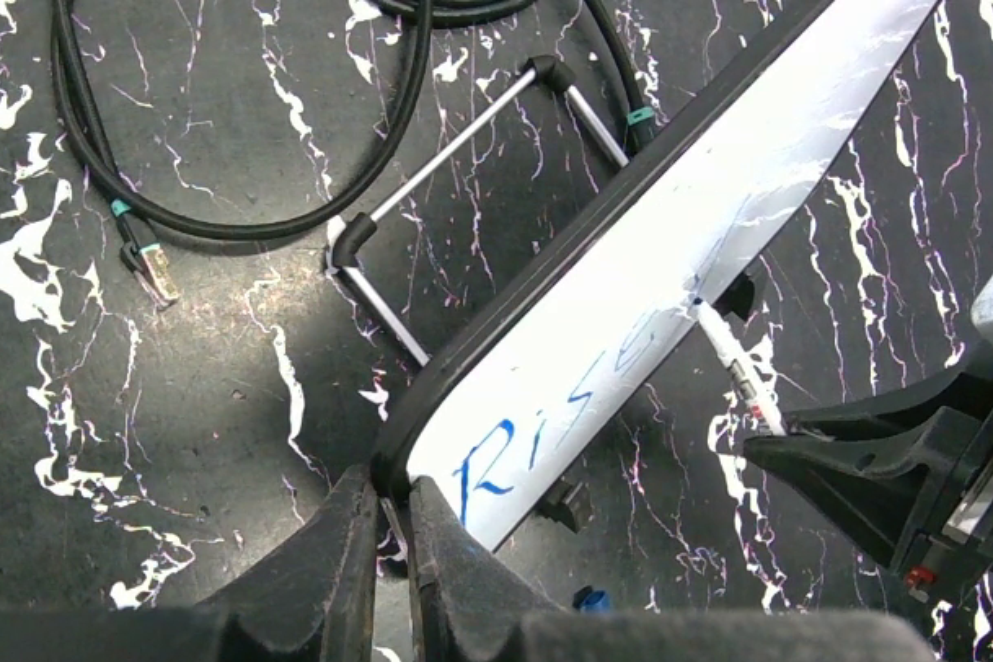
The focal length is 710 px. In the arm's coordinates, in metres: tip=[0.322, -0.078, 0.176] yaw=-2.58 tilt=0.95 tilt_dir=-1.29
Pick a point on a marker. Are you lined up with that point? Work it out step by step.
Marker: pixel (723, 341)
Going straight down, the gripper lands at: (261, 446)
Gap right in the picture ≈ 0.182 m
Gap up in the picture ≈ 0.044 m
Picture right, in the arm's axes = (cos(yaw), sin(yaw)) = (cos(-2.58), sin(-2.58)) = (-0.846, -0.533)
Picture up, in the arm's axes = (-sin(yaw), cos(yaw)) = (0.533, -0.846)
Move = gap right × picture right + gap up × picture up = 0.182 × (-0.846, -0.533) + 0.044 × (0.533, -0.846) = (-0.131, -0.134) m
Target = tip + move = (0.322, -0.078) + (-0.131, -0.134) = (0.191, -0.212) m
Distance to move = √((-0.131)² + (-0.134)²) = 0.187 m
Lined up (within 0.02 m)? 0.187 ≥ 0.02, so no
